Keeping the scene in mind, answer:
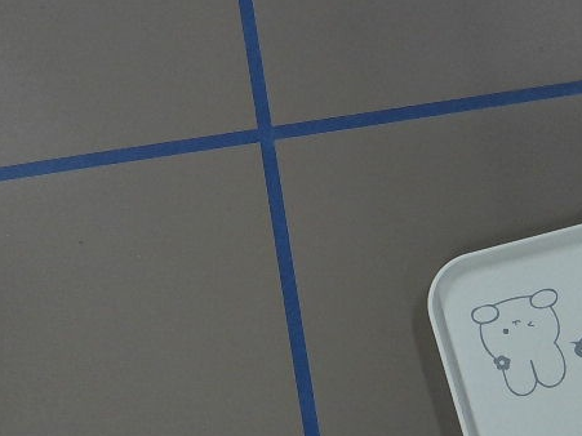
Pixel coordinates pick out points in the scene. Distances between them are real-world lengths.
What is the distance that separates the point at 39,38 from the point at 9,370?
232mm

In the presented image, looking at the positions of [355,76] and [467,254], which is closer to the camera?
[467,254]

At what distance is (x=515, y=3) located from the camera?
43.6 cm

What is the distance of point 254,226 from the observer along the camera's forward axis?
1.350 feet

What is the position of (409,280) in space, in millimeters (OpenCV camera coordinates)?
(80, 42, 400)

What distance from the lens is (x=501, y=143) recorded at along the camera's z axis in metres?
0.416

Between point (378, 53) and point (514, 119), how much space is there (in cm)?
10.7

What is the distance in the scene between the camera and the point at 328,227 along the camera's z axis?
409mm

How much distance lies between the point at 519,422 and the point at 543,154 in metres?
0.184

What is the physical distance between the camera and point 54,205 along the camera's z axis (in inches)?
16.52

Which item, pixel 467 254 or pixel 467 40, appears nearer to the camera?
pixel 467 254

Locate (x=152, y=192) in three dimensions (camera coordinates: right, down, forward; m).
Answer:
(-0.094, -0.017, 0.419)

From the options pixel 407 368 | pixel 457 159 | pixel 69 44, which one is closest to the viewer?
pixel 407 368

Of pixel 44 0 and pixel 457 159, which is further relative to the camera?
pixel 44 0

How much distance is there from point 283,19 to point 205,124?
0.095 metres

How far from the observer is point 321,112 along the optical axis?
1.396 ft

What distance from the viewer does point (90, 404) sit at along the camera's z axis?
39.3 centimetres

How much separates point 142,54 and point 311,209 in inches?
6.48

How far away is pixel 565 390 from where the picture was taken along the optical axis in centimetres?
38.0

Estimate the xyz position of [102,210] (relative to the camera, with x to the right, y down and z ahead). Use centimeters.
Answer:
(-12.8, -0.5, 41.8)

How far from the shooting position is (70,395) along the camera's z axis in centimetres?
39.5

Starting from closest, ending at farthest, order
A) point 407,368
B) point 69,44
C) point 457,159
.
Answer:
point 407,368
point 457,159
point 69,44

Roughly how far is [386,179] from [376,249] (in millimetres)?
50
